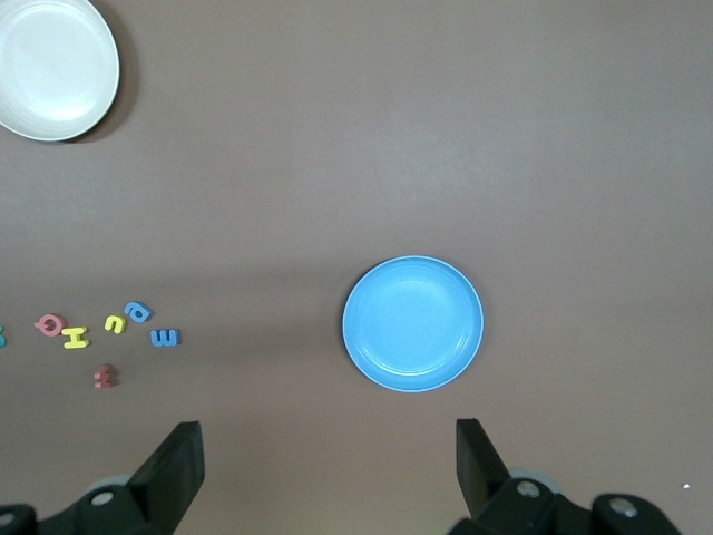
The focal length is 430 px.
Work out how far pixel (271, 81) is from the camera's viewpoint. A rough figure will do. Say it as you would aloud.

Fifty-eight centimetres.

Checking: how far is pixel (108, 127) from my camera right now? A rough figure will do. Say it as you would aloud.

Fifty-nine centimetres.

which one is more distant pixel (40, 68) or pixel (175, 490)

Pixel (40, 68).

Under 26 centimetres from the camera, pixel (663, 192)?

No.

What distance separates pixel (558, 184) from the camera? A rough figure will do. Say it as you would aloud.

Sixty centimetres.

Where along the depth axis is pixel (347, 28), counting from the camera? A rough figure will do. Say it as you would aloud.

Fifty-seven centimetres.

